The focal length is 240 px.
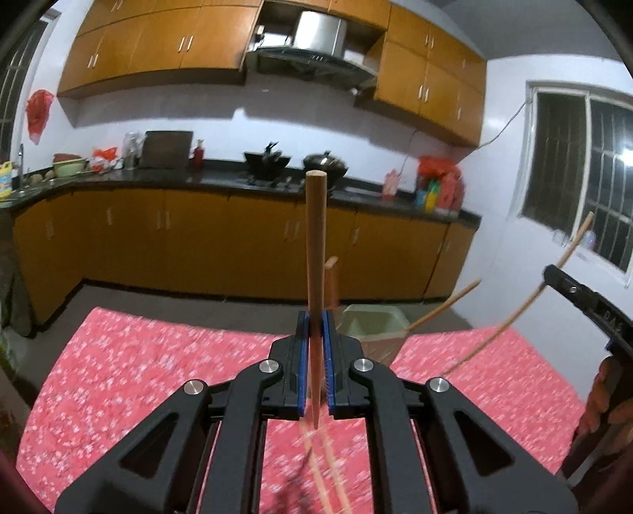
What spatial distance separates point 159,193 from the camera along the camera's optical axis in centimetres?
114.0

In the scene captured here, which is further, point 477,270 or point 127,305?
point 477,270

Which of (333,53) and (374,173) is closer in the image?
(333,53)

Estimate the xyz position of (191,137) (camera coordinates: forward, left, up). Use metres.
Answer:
(1.505, 0.931, 0.892)

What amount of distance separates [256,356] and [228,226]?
1.063 metres

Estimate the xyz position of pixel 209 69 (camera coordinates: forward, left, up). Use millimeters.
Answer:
(1095, 669, 1181)

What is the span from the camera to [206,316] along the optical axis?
136.0 cm

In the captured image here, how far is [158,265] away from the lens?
4.288 feet

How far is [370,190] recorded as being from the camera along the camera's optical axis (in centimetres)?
202.6

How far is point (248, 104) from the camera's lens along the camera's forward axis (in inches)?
60.61

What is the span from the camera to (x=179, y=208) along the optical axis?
3.966 feet

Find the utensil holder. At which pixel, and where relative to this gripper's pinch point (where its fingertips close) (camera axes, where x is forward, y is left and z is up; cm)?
(372, 328), offset (23.2, -8.9, -7.8)

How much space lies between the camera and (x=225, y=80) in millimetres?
1329

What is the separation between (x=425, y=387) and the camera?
0.212 feet

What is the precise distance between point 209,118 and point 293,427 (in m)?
1.938

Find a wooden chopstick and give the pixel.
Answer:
(315, 253)

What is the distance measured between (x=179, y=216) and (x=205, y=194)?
20.7 centimetres

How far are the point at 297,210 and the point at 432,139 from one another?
161.6cm

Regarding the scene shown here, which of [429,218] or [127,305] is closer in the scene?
[127,305]
